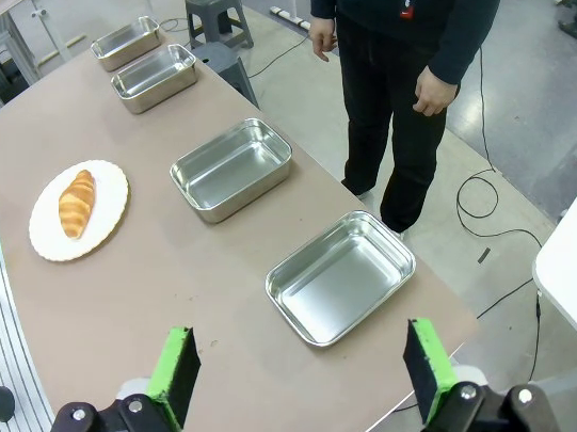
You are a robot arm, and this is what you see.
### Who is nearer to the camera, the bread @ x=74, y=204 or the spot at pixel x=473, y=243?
The bread @ x=74, y=204.

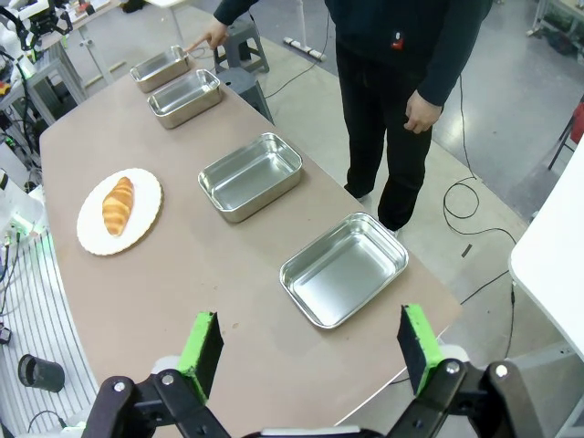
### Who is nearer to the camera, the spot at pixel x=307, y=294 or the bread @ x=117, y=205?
The spot at pixel x=307, y=294.

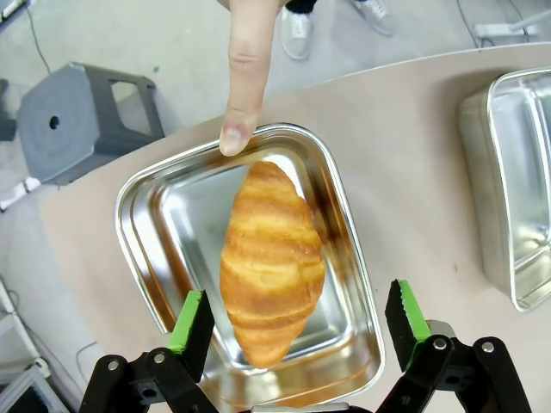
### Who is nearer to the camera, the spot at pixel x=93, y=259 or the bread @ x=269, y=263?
The bread @ x=269, y=263.

